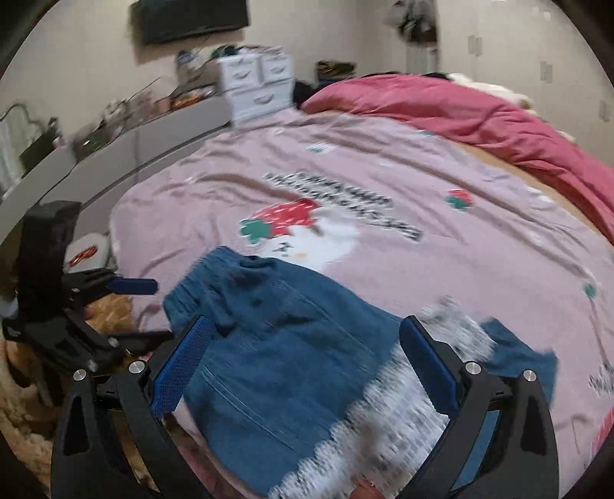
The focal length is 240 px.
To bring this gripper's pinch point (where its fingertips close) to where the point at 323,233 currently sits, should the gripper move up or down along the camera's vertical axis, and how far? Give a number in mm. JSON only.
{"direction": "up", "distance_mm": 61}

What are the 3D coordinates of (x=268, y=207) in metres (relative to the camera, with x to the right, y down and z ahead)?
(-0.054, -0.067, 0.344)

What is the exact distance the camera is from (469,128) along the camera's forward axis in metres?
0.517

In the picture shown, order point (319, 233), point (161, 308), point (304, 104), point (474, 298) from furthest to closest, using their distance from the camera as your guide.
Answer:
point (304, 104) > point (319, 233) > point (161, 308) > point (474, 298)

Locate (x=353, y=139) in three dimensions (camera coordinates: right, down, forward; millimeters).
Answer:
(107, -253, 473)

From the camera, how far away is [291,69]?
1251mm

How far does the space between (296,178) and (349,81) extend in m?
0.697

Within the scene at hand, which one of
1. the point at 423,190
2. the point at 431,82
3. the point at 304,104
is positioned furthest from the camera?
the point at 304,104

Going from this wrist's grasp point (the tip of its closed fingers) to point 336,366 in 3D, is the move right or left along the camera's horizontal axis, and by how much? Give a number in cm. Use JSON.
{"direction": "right", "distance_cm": 2.3}

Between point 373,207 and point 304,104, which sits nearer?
point 373,207

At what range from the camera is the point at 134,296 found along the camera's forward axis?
25.3 cm

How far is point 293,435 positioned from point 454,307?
0.504 ft

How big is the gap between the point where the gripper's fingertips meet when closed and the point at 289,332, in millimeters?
53

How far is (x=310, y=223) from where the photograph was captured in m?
0.309

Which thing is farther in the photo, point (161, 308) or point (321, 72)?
point (321, 72)

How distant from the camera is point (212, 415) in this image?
0.138 metres

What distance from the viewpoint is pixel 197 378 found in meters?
0.153

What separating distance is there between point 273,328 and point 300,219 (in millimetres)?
179

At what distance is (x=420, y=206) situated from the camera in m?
0.305

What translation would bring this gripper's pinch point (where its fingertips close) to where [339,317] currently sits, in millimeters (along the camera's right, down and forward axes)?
(26, 14, 51)

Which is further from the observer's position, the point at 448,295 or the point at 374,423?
the point at 448,295

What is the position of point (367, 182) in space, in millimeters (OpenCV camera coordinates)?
(98, -110, 348)

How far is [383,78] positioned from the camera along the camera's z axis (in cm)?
67.7

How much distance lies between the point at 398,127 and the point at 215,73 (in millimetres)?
1161

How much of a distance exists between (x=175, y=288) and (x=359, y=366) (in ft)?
0.552

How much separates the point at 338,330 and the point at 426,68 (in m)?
3.389

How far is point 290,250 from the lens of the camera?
27.1 cm
